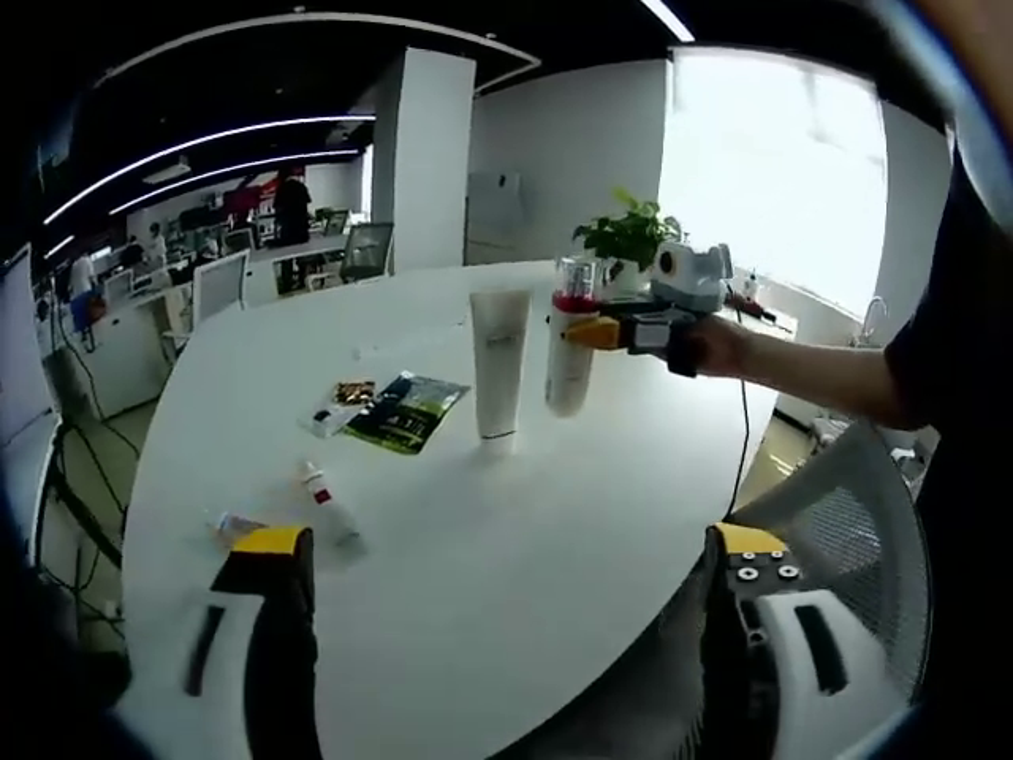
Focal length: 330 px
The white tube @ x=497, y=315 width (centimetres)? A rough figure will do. 4 cm
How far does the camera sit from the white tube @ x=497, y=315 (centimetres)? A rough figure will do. 29 cm
